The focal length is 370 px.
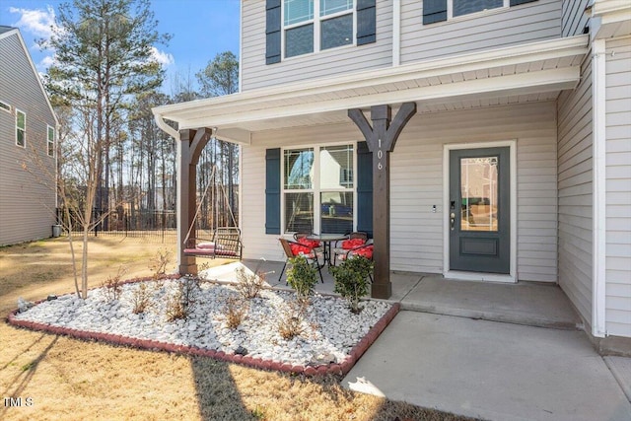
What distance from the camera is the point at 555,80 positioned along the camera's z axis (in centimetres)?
365

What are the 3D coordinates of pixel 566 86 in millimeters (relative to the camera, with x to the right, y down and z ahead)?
(2572, -1274, 3768)

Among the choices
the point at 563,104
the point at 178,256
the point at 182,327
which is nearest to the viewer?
the point at 182,327

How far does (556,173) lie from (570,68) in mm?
1688

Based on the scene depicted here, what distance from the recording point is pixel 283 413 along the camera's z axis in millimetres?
2223

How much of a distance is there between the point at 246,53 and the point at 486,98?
462 centimetres

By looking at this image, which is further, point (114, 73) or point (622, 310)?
point (114, 73)

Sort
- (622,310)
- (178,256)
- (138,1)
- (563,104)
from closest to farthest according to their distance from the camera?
(622,310), (563,104), (178,256), (138,1)

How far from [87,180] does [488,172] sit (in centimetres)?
538

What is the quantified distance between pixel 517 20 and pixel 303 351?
5.03 metres

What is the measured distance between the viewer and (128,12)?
15.3 m

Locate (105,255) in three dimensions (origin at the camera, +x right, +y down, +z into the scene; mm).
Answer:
(-5162, 1117, 9055)

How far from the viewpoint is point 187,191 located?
5715 mm

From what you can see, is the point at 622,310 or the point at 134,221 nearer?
the point at 622,310

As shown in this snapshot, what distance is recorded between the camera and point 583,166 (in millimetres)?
3420

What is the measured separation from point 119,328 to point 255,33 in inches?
224

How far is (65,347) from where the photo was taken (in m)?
3.28

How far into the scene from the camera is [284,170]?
680cm

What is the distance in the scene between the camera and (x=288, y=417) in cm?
219

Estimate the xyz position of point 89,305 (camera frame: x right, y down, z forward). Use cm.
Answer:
(-268, 112, 436)

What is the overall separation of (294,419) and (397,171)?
4342 mm

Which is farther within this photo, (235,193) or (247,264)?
(235,193)

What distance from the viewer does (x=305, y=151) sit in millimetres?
6617
